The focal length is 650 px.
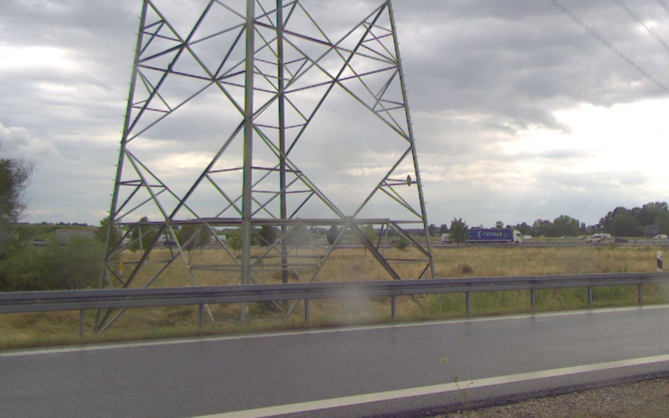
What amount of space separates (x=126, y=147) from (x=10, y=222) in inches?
906

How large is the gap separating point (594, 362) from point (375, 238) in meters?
22.2

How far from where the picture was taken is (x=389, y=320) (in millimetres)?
12227

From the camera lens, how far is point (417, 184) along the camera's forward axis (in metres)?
27.4

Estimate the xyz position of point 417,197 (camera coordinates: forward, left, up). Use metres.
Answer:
(27.32, -3.52, 0.46)

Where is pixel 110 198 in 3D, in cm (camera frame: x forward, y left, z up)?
(2751, 921, 41)

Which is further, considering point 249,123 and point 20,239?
point 20,239

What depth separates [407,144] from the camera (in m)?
27.3

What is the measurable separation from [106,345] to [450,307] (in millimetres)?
7881

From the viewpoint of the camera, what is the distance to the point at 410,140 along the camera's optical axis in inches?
1079

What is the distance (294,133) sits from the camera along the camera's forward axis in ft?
107

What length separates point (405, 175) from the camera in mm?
27075

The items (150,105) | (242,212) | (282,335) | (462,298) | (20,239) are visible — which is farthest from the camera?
(20,239)

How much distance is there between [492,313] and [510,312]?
0.44m

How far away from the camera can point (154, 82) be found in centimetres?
2598

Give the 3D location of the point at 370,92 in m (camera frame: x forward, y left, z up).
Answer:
(26.07, -1.49, 4.47)

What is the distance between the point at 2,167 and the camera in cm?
4823

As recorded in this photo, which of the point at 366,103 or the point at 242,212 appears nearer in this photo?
the point at 242,212

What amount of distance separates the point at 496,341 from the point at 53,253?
37.7m

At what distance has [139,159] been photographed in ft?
93.1

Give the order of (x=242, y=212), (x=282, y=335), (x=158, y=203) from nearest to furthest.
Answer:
1. (x=282, y=335)
2. (x=242, y=212)
3. (x=158, y=203)

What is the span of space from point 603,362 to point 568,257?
184 feet

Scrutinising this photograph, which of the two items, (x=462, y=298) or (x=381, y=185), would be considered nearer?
(x=462, y=298)
